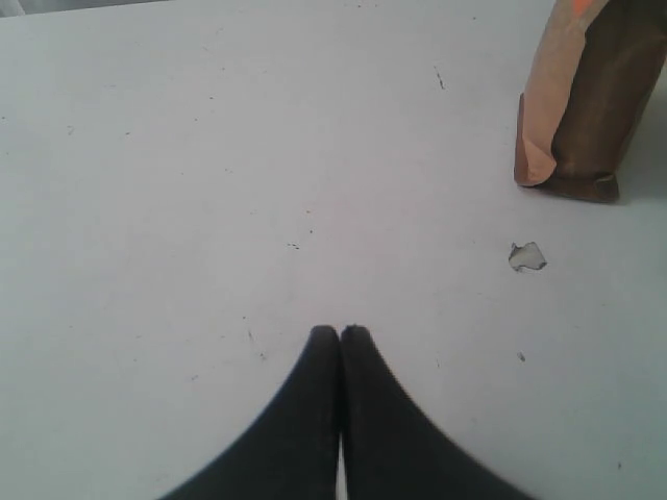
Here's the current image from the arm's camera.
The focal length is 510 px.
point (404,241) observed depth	12.2 inches
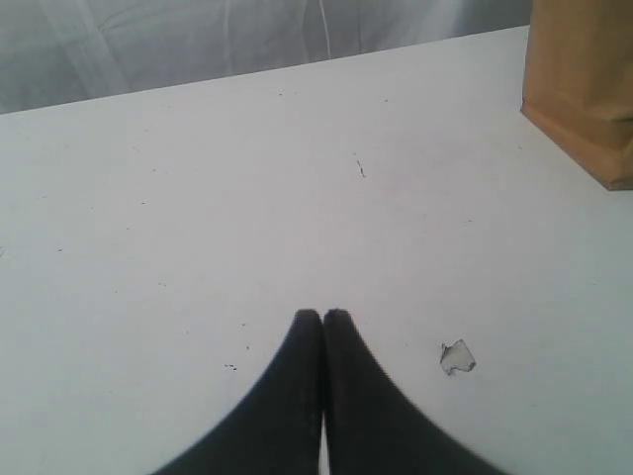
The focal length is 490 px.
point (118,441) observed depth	10.9 inches
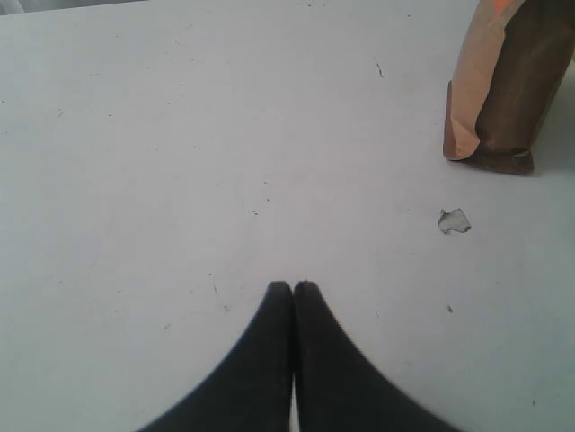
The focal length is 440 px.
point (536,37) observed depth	10.3 inches
